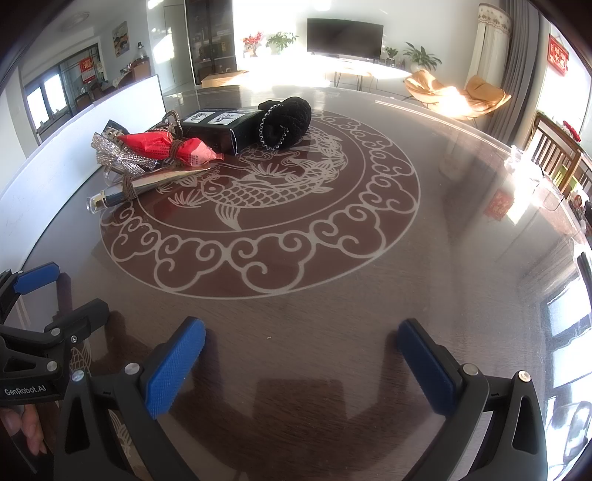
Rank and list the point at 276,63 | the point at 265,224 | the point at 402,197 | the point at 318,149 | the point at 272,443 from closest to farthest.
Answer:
the point at 272,443, the point at 265,224, the point at 402,197, the point at 318,149, the point at 276,63

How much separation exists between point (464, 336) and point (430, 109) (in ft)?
6.523

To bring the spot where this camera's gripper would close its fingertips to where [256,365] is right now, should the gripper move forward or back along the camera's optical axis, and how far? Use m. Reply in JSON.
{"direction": "back", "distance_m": 0.028}

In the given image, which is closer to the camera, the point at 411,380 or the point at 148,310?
the point at 411,380

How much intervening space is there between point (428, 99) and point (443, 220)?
6.024 ft

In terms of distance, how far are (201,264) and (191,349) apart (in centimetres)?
6.1

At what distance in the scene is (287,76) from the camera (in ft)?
7.280

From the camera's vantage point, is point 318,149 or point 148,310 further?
point 318,149

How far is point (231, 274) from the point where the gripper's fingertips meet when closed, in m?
0.048

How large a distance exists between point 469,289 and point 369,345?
0.086m

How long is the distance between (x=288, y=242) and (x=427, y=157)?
8.23 inches

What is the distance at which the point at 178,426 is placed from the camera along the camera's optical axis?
7.7cm

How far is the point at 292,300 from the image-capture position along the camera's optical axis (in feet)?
0.400

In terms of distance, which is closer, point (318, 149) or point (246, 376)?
point (246, 376)

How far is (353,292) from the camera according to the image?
0.409ft

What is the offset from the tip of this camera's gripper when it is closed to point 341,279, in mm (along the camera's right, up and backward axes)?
(23, 21, -1)

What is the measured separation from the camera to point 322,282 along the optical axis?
12.9cm

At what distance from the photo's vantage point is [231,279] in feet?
0.425

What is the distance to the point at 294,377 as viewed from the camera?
0.098 meters

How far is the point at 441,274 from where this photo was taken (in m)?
0.130

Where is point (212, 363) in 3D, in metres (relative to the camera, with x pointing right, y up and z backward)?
(-0.045, -0.057, -0.100)

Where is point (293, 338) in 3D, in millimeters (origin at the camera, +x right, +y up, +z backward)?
(-3, -44, -109)

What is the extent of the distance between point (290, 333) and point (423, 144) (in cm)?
28.8

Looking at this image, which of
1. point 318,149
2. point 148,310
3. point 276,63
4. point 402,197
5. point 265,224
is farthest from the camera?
point 276,63

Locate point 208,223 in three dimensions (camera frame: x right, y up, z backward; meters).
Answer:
(-0.067, 0.022, -0.156)

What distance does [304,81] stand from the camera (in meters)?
2.215

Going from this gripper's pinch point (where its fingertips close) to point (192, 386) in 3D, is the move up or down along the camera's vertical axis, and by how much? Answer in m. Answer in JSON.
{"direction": "down", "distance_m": 0.031}
